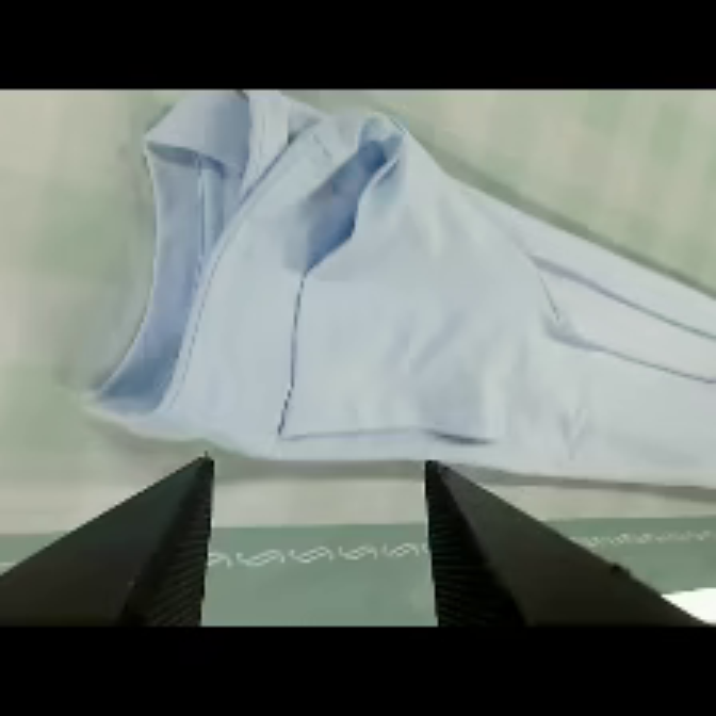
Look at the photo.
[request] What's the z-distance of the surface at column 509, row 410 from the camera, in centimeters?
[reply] 50.2
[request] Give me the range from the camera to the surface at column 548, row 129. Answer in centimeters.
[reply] 46.3
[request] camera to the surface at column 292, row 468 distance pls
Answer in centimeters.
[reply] 41.1
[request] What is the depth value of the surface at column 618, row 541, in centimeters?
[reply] 61.4
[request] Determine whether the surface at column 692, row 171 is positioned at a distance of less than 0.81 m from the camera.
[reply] Yes.
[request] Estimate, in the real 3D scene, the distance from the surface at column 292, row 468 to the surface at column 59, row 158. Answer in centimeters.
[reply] 19.4
